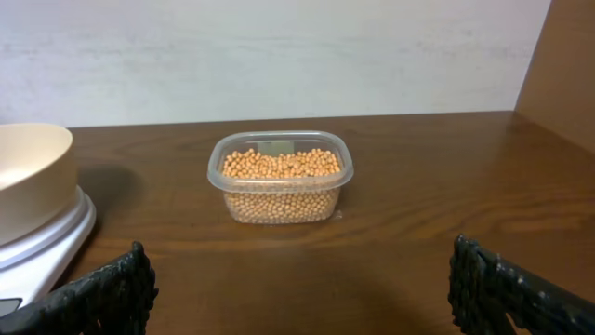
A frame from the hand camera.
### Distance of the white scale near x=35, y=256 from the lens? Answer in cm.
28.0

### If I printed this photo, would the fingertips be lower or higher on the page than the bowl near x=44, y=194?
Lower.

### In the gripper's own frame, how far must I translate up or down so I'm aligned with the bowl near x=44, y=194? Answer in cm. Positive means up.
-6.6

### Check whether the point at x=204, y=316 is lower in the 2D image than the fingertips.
Yes.

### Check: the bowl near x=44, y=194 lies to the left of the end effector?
Yes.

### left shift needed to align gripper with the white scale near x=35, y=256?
Yes.

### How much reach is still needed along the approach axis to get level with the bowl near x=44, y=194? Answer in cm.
16.3

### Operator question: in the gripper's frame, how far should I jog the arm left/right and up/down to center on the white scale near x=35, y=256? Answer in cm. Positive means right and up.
-24.3, -12.2

